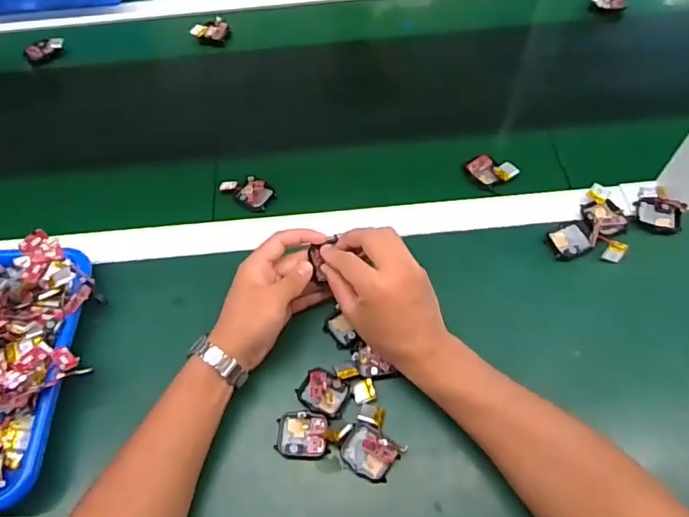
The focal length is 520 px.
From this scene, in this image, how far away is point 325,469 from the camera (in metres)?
0.449

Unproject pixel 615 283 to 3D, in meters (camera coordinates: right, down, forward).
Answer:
(0.271, 0.025, 0.522)

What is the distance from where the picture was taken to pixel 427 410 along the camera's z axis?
463mm

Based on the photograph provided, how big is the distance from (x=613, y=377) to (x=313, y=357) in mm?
284

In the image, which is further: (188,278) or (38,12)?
(38,12)

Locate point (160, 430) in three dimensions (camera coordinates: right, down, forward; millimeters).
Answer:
(-148, 138, 420)

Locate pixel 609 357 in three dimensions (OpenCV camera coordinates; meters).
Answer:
(0.254, 0.094, 0.500)

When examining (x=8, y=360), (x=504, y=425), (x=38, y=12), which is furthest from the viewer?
(x=38, y=12)

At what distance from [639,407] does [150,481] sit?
430 millimetres

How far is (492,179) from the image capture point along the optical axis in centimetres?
58.8

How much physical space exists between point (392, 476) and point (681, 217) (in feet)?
1.294

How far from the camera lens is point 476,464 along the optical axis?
1.441 ft

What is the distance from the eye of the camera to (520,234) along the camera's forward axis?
547mm

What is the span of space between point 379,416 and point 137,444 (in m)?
0.201

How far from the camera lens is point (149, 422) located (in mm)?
418

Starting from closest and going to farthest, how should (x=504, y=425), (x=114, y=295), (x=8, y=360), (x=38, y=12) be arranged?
(x=504, y=425)
(x=8, y=360)
(x=114, y=295)
(x=38, y=12)

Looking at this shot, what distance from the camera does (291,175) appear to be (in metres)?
0.855

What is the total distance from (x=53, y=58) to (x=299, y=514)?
2.236 feet

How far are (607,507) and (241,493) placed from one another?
11.11 inches

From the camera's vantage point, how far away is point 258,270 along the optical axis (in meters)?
0.464

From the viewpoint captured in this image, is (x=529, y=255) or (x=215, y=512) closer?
(x=215, y=512)

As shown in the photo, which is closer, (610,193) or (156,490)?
(156,490)

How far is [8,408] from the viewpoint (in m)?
0.462
